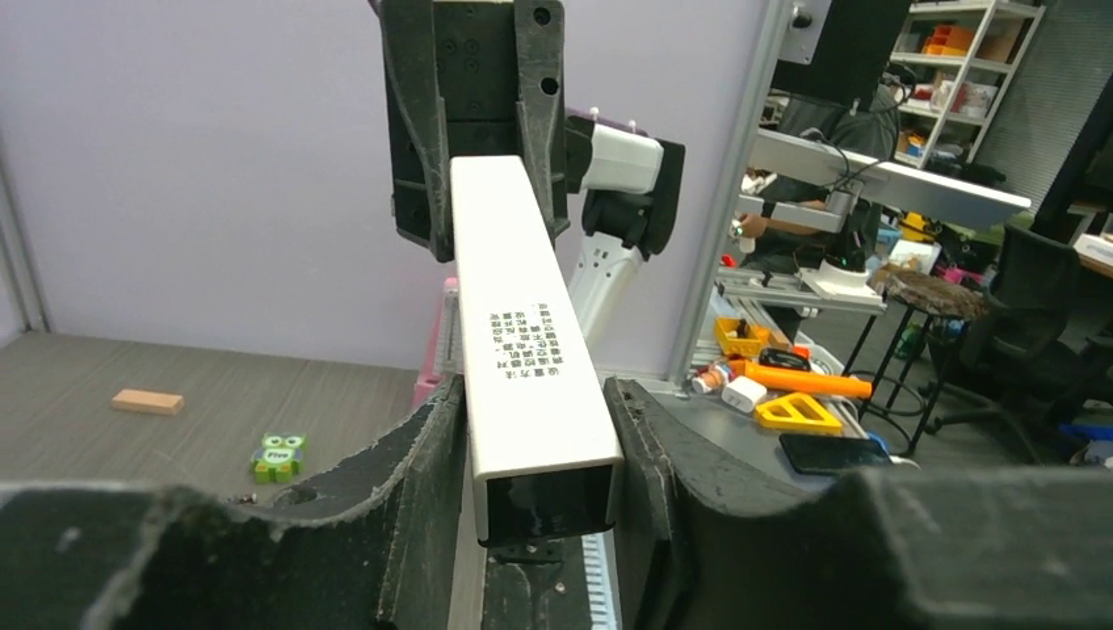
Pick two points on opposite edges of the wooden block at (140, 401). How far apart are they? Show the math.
True span ~ 8.5 cm
Endpoints: (113, 398), (181, 406)
Apparent span = sqrt((181 - 113)**2 + (406 - 398)**2) = 68 px
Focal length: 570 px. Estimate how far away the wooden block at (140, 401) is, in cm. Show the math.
Depth = focal length * true span / apparent span = 570 * 8.5 / 68 = 71.2 cm
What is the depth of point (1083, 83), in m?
3.881
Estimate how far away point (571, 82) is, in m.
0.769
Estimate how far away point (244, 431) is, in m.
0.718
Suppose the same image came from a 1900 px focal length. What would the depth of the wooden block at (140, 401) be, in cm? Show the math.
Depth = focal length * true span / apparent span = 1900 * 8.5 / 68 = 237.5 cm
